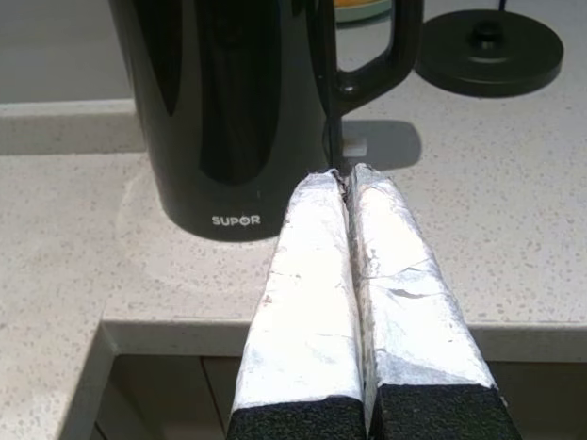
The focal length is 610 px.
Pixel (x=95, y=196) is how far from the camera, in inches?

18.9

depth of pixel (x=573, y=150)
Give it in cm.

47.9

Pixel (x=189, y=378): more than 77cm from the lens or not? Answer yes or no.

no

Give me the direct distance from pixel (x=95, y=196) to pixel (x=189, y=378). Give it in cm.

16.1

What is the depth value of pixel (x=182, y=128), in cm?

38.1

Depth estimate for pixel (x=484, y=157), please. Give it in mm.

480

